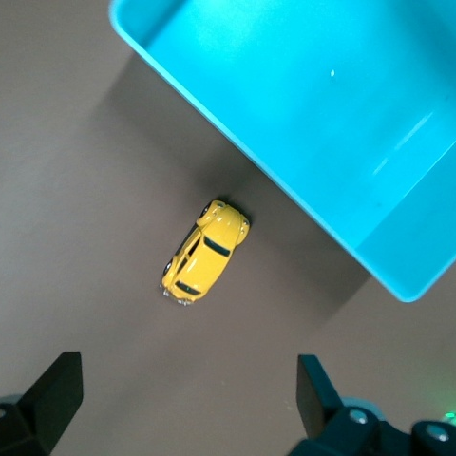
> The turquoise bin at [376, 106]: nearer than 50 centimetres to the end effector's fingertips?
Yes
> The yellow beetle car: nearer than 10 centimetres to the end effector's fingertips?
No
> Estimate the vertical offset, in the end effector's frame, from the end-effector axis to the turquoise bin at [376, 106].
Up: 15.8 centimetres
